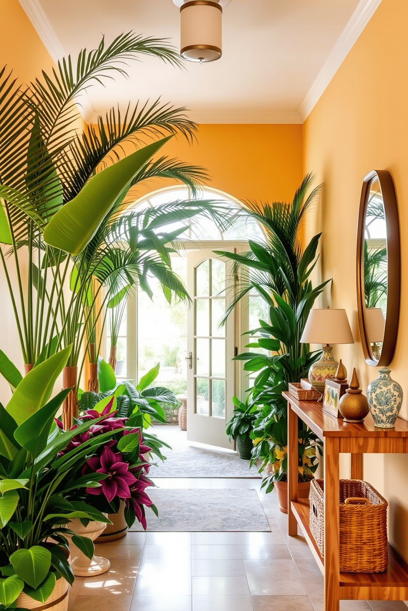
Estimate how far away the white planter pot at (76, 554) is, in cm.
298.0
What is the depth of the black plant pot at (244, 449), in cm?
531.2
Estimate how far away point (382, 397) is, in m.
2.400
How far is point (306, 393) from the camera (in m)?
3.320
